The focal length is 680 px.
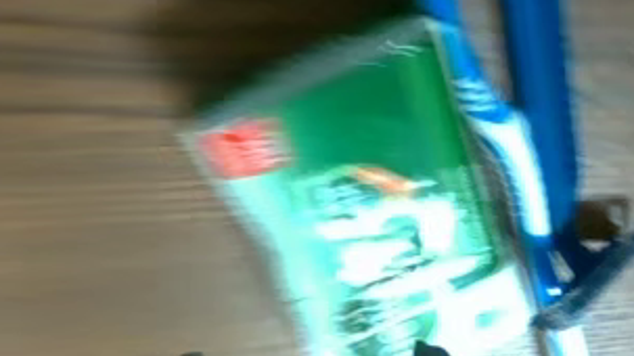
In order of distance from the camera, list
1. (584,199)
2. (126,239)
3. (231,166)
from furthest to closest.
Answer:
(584,199)
(126,239)
(231,166)

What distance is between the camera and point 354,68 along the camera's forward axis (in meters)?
0.137

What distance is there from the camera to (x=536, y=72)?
0.165 meters

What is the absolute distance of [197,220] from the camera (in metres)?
0.173

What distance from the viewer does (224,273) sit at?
182 millimetres

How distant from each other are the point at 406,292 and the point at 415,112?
43mm

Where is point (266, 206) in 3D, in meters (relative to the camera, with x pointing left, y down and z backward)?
(0.011, 0.006, -0.145)

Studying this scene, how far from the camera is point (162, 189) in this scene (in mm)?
167

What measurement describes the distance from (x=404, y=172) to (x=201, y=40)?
0.178ft

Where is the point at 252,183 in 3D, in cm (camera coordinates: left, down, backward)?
(1.4, 0.1, -14.2)

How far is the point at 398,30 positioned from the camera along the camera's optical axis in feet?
0.454

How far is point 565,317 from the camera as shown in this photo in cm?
19.5

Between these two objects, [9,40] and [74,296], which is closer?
[9,40]

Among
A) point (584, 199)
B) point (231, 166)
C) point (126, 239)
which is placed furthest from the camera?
point (584, 199)

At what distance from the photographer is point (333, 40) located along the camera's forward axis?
15.9cm

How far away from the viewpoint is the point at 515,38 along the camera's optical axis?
0.533ft

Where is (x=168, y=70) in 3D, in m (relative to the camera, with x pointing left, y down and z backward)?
(0.034, -0.025, -0.154)

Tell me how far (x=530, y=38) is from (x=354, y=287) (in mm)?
71

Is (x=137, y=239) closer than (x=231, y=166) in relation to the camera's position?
No

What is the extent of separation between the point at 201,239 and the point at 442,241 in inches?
2.42

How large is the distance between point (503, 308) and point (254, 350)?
71mm

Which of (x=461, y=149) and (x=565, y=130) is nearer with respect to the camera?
(x=461, y=149)

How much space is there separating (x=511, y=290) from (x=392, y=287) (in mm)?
32
